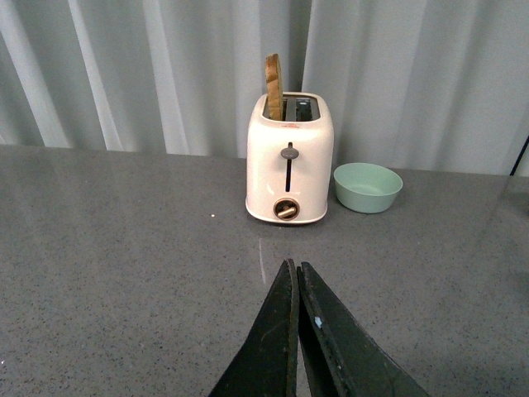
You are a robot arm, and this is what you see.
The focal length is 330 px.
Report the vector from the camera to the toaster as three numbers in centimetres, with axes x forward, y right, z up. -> (45.4, 3.5, 5.8)
